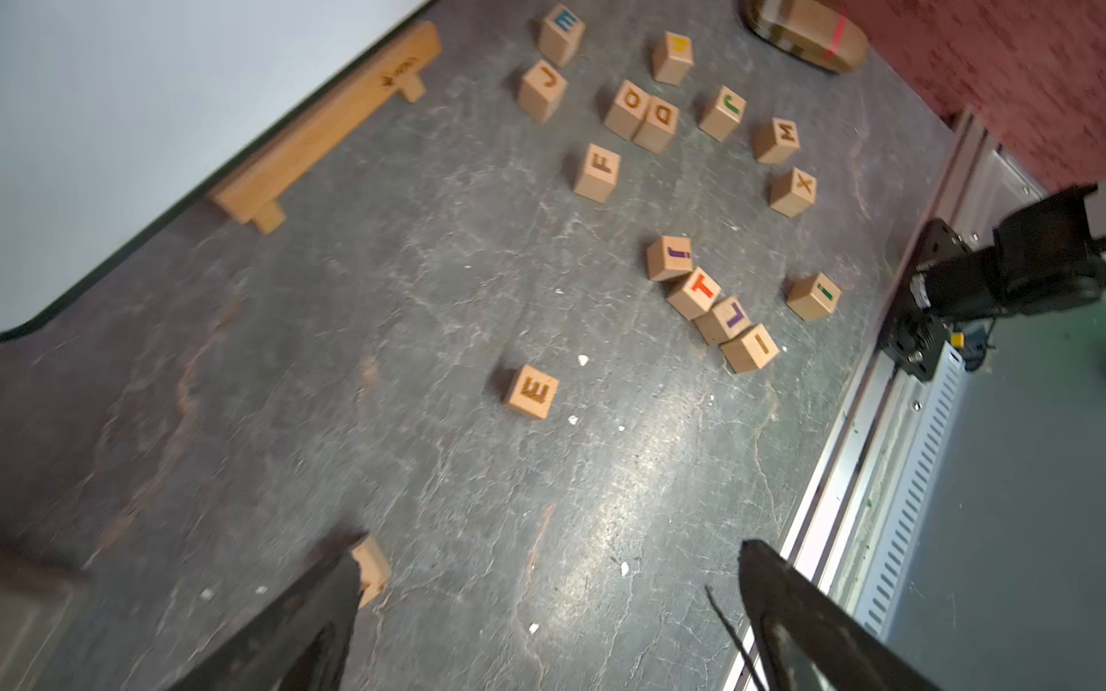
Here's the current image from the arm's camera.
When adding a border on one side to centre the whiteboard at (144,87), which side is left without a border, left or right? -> Right
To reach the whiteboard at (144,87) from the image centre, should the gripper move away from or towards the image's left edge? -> Towards
